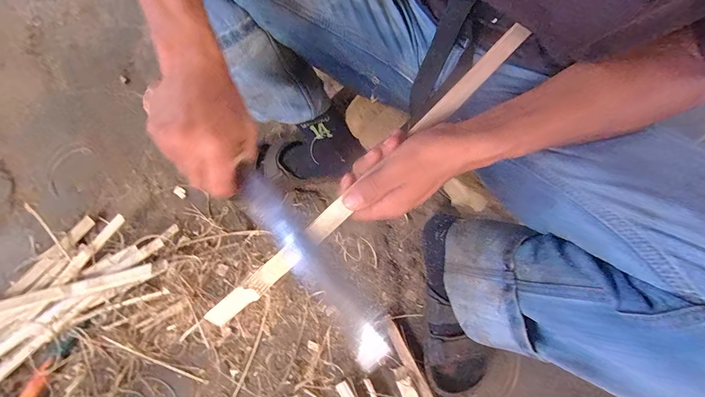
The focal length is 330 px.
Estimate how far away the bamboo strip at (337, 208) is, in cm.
29.2
